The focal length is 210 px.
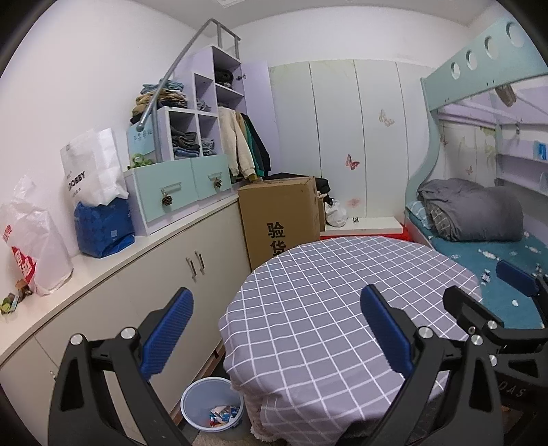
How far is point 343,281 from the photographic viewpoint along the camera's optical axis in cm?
45.0

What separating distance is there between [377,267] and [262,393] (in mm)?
390

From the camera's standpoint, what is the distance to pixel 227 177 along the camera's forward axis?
53.07 inches

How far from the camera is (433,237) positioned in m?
1.12

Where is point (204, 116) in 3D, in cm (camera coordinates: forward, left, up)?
(113.9, 45.3, 71.4)

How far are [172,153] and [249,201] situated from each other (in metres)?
0.55

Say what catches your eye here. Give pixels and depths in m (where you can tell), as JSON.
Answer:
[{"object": "pale blue waste bin", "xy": [212, 408]}, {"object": "cardboard box", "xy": [281, 220], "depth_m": 1.257}, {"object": "round table", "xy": [343, 309], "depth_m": 0.364}]

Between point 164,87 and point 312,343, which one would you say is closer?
point 312,343

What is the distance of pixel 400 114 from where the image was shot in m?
1.40

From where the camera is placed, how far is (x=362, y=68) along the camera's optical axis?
4.430 ft

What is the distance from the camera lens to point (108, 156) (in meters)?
0.58

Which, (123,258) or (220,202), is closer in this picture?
(123,258)

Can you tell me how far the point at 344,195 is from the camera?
1.80 meters

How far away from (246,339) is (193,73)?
1391mm

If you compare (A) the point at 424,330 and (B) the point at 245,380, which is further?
(B) the point at 245,380

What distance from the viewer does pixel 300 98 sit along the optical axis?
1601mm

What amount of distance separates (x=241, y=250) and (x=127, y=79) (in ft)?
4.55

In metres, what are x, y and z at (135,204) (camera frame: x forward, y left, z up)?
(0.730, 0.583, 0.103)
